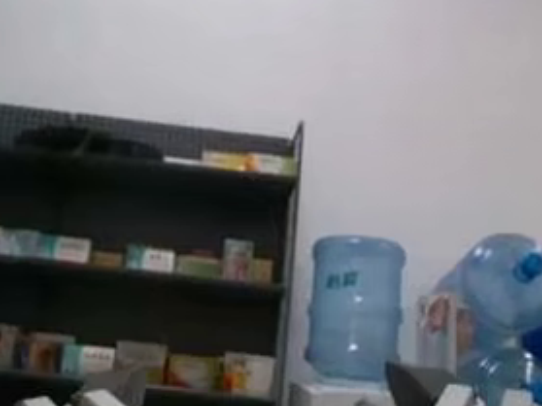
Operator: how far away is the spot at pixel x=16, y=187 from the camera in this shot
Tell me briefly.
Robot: Around 2.01 m.
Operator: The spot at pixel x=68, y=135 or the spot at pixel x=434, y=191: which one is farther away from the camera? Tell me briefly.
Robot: That would be the spot at pixel x=434, y=191.
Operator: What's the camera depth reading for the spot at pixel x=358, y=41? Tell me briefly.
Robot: Roughly 2.29 m from the viewpoint.
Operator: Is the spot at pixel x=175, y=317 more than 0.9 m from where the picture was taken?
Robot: yes
